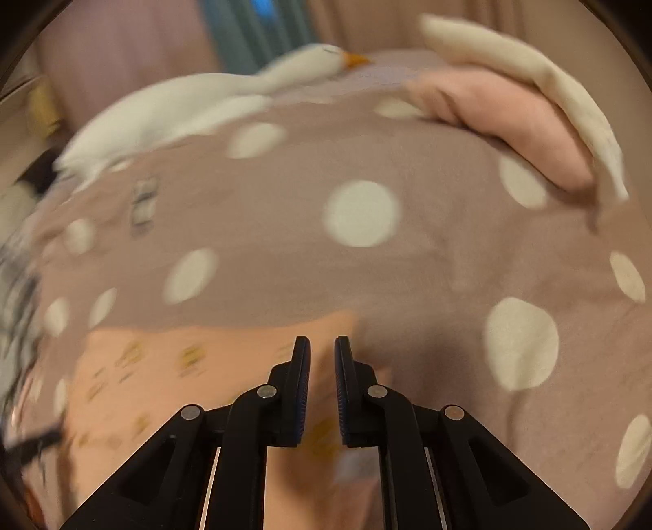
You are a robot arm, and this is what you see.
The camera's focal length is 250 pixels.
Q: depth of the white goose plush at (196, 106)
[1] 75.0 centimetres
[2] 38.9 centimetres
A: [2] 38.9 centimetres
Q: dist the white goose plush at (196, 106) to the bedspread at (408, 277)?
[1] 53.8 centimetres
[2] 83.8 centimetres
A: [1] 53.8 centimetres
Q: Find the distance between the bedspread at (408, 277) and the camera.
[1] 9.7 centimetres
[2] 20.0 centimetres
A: [2] 20.0 centimetres
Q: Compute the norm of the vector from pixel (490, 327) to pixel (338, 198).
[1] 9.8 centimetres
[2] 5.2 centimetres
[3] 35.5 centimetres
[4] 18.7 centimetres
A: [4] 18.7 centimetres
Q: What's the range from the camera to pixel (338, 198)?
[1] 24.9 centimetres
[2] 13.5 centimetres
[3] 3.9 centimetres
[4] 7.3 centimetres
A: [1] 24.9 centimetres
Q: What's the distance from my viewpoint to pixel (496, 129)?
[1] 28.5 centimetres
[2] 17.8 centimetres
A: [2] 17.8 centimetres
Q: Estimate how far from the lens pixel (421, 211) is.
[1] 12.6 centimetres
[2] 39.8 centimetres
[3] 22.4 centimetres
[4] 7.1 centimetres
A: [3] 22.4 centimetres
